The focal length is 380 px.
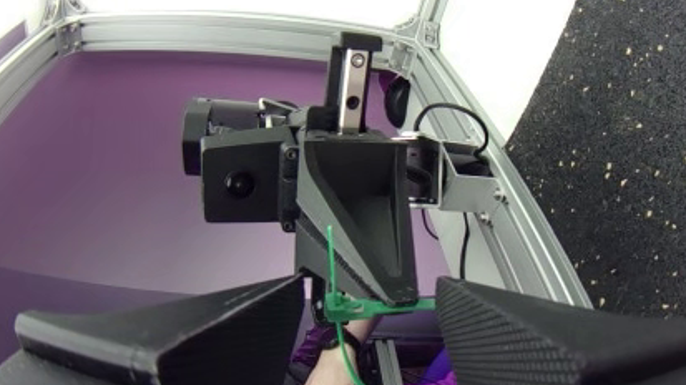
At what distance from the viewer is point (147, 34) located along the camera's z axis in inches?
24.02

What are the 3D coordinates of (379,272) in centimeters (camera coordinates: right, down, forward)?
(1.2, 2.6, 11.9)

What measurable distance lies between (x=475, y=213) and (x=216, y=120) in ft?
1.045

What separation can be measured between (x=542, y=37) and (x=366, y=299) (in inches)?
16.01

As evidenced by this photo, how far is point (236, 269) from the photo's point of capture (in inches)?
58.28

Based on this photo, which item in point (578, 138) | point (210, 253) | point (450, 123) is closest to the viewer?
point (578, 138)

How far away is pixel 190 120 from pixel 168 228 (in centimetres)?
144.8

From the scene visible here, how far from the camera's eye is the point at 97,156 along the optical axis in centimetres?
174.7

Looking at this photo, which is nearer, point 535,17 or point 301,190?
point 301,190

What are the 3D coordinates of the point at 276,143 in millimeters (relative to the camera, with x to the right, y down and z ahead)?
(-35, -25, 195)

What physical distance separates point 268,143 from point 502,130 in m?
0.368

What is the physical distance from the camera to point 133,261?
54.31 inches

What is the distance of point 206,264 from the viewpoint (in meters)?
1.462

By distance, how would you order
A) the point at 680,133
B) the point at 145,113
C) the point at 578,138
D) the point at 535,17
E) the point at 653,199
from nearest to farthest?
the point at 680,133, the point at 653,199, the point at 578,138, the point at 535,17, the point at 145,113

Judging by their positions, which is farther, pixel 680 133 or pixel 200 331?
pixel 680 133

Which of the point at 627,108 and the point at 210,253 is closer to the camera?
the point at 627,108

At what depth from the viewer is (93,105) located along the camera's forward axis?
2.050 m

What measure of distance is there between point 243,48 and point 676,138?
68.1cm

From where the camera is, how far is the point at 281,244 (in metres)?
1.620

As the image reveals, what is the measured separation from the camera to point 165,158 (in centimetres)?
185.7

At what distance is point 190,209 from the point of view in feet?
5.402

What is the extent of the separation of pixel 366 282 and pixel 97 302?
1644mm

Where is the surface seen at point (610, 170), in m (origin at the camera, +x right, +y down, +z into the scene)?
(0.235, -0.019, 0.272)
